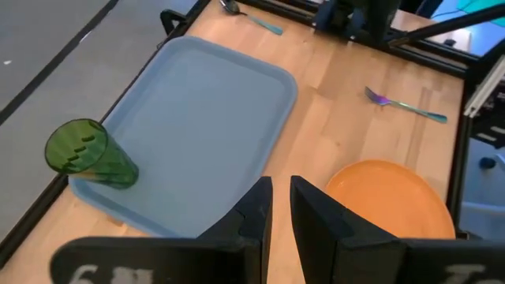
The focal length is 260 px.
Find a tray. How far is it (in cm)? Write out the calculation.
Position in the image: (195, 121)
Edges: (135, 227), (238, 53)
Span in pixels = sqrt((238 - 135)^2 + (227 - 53)^2) = 202 px
True span: about 45.4 cm
Distance from the camera = focal length * true span / span in pixels = 260 * 45.4 / 202 = 58.4 cm
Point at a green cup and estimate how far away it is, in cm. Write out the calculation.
Position in the image: (84, 154)
Edges: (87, 179), (101, 125)
Span in pixels = sqrt((101 - 87)^2 + (179 - 125)^2) = 56 px
True span: about 8.4 cm
Distance from the camera = focal length * true span / span in pixels = 260 * 8.4 / 56 = 39.0 cm
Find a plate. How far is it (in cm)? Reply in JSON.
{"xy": [375, 186], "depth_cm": 51.8}
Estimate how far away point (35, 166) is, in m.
1.433
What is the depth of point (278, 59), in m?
0.653
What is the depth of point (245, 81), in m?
0.619
